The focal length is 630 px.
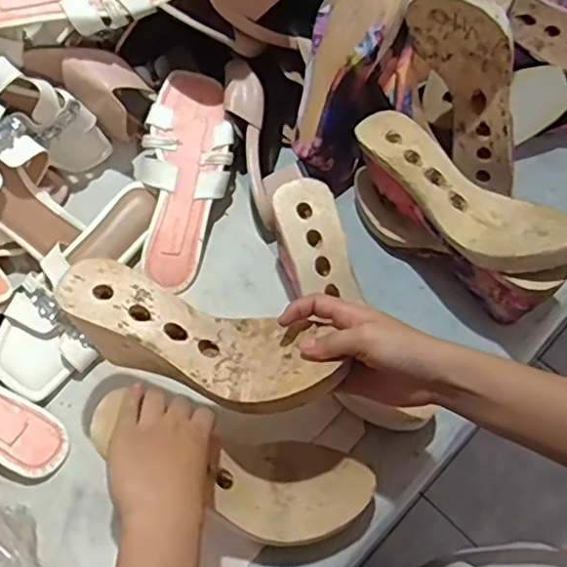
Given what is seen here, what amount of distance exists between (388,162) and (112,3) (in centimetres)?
32.0

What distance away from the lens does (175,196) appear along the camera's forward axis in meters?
0.660

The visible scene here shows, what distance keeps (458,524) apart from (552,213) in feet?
2.725

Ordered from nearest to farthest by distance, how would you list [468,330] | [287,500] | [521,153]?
[287,500], [468,330], [521,153]

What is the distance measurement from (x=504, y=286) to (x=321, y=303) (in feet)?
0.584

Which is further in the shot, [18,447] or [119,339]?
[18,447]

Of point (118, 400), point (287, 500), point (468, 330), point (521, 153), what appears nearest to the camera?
point (118, 400)

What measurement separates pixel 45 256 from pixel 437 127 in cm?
44.6

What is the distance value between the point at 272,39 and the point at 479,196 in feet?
0.892

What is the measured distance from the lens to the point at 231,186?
0.709m

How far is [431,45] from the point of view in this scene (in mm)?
617

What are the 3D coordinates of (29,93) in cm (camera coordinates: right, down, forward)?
(-25.8, -19.3, 62.3)

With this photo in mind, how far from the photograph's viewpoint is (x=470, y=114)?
25.60 inches

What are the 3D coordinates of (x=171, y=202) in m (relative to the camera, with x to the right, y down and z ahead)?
(-0.118, -0.085, 0.658)

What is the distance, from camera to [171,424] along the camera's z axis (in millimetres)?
452

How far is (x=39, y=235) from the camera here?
0.637m

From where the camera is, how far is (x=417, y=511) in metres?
1.225

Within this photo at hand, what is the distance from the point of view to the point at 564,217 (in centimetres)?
55.8

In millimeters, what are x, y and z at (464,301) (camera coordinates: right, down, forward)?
(181, 17, 649)

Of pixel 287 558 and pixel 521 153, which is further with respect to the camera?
pixel 521 153

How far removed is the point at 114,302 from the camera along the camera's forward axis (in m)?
0.490

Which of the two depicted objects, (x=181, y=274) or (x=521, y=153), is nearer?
(x=181, y=274)

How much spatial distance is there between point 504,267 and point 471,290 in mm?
85
